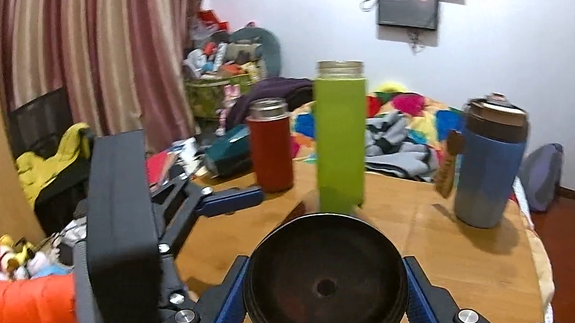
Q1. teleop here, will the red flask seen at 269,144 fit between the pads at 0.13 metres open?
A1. Yes.

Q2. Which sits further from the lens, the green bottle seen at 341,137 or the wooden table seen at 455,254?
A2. The green bottle.

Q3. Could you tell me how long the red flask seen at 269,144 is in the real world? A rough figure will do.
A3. 0.13 metres.

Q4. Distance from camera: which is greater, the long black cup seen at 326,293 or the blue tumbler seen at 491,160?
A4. The blue tumbler.

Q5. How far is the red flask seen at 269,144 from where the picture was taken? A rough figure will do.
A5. 0.36 metres.

